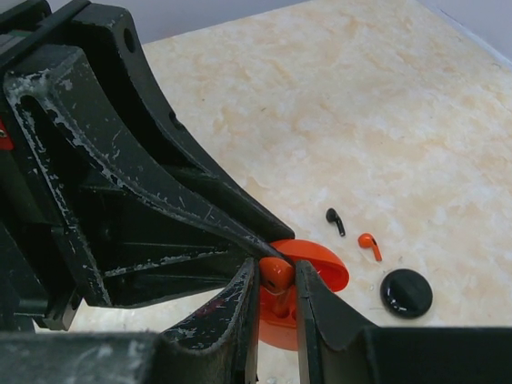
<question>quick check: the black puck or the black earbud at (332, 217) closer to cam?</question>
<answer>the black puck</answer>
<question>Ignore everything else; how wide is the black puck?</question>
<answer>1.9 inches</answer>
